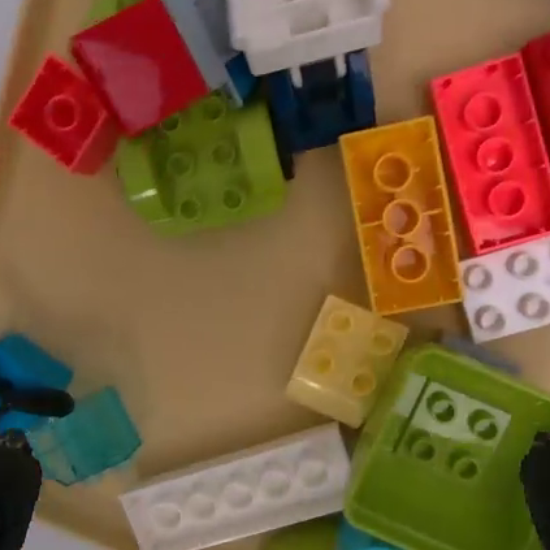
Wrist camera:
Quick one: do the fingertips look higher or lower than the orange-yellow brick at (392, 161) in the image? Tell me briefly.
The fingertips are lower in the image.
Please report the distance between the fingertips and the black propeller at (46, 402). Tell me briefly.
141 millimeters.
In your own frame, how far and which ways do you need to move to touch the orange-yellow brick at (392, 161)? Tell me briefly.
Looks like 41 millimeters right, 30 millimeters up and 110 millimeters forward.
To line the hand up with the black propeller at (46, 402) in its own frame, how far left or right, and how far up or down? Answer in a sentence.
Aligning the claw with the black propeller at (46, 402) in the tool frame takes 91 millimeters left and 60 millimeters down.
